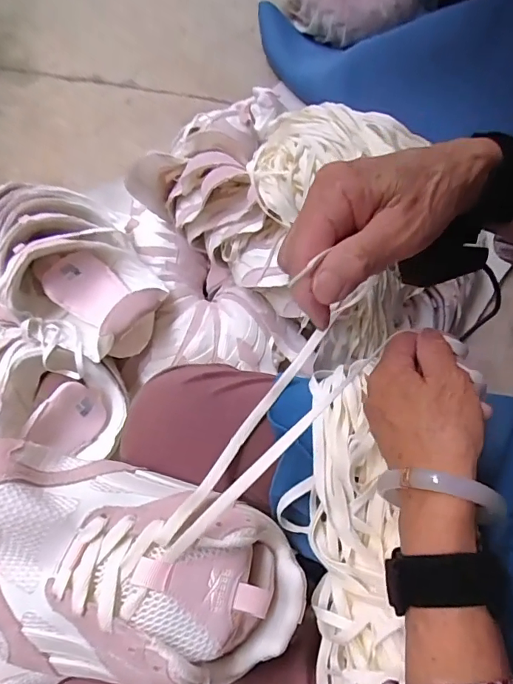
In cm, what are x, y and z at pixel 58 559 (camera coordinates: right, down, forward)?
(-11.2, 12.7, 28.2)

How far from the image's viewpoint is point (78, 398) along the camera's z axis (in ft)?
2.286

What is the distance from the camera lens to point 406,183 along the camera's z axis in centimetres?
22.3

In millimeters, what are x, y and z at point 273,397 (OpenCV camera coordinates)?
(16, 44, 357)

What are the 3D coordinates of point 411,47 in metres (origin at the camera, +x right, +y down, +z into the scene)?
(0.454, -0.848, 1.299)

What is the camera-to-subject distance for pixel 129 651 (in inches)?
10.52

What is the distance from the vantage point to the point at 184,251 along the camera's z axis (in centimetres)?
84.0

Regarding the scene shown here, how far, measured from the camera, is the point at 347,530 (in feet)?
1.050

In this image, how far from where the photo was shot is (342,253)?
22.4 cm

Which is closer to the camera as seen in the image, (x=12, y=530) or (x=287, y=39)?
(x=12, y=530)

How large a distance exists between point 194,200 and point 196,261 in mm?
136

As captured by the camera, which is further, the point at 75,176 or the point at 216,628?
the point at 75,176

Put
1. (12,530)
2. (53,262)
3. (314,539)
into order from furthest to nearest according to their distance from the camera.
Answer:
1. (53,262)
2. (314,539)
3. (12,530)

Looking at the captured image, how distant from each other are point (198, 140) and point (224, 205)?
0.125m

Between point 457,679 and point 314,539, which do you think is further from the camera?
point 314,539

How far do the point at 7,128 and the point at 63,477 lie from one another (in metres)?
1.272

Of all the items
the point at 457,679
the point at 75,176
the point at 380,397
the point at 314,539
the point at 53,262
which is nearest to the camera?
the point at 457,679

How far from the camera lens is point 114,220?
869 millimetres

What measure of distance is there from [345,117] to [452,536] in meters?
0.579

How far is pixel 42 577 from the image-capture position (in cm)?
28.4

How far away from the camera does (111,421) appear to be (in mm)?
730

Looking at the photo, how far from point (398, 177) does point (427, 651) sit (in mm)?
220

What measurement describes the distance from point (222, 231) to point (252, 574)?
517mm
